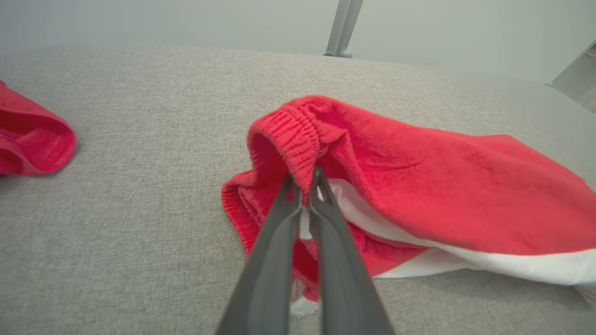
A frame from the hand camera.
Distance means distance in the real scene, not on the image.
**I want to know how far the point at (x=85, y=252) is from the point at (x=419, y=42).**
Somewhere around 84.0 cm.

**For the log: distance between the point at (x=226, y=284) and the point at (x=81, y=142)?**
The distance is about 15.6 cm.

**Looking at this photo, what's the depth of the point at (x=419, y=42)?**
Maybe 67.5 cm.

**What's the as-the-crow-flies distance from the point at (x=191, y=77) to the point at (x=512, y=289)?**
It's about 33.5 cm.

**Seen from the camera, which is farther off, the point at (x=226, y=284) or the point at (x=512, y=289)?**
Looks like the point at (x=512, y=289).

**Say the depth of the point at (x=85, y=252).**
It's roughly 12.3 cm from the lens.

